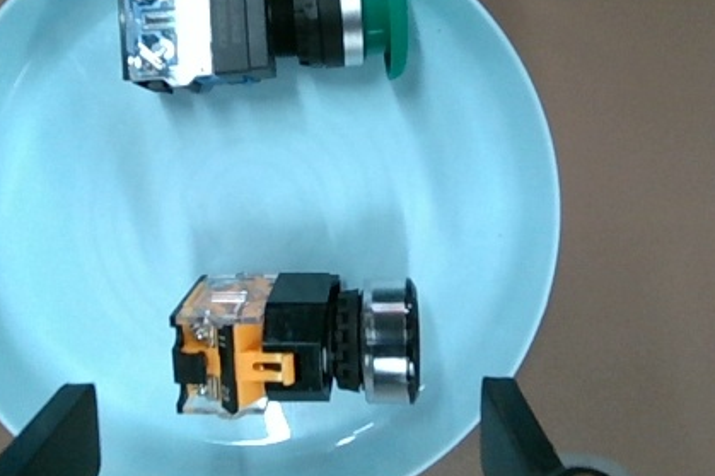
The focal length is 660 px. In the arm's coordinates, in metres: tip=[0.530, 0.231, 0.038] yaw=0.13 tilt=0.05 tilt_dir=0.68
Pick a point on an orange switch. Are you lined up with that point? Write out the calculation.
Orange switch: pixel (294, 345)
Spot straight below the gripper: (294, 378)
Error right in the image ≈ 0.000 m
Error up in the image ≈ 0.008 m
Image right, in the arm's axes = (cos(yaw), sin(yaw)) = (cos(0.13), sin(0.13)) = (0.992, 0.130)
Image up, in the arm's axes = (-sin(yaw), cos(yaw)) = (-0.130, 0.992)
Move = error right × image right + error up × image up = 0.000 × (0.992, 0.130) + 0.008 × (-0.130, 0.992) = (-0.001, 0.008) m
Target = tip + move = (0.530, 0.231) + (-0.001, 0.008) = (0.529, 0.239) m
Length of the move = √((-0.001)² + 0.008²) = 0.008 m
Lined up (within 0.02 m)? 0.008 < 0.02, so yes
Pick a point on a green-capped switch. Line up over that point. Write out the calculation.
Green-capped switch: pixel (260, 16)
Spot straight below the gripper: (294, 378)
Error right in the image ≈ -0.008 m
Error up in the image ≈ 0.096 m
Image right, in the arm's axes = (cos(yaw), sin(yaw)) = (cos(0.13), sin(0.13)) = (0.992, 0.130)
Image up, in the arm's axes = (-sin(yaw), cos(yaw)) = (-0.130, 0.992)
Move = error right × image right + error up × image up = -0.008 × (0.992, 0.130) + 0.096 × (-0.130, 0.992) = (-0.020, 0.094) m
Target = tip + move = (0.530, 0.231) + (-0.020, 0.094) = (0.510, 0.325) m
Length of the move = √((-0.020)² + 0.094²) = 0.096 m
Already lined up (within 0.02 m)? 0.096 ≥ 0.02, so no
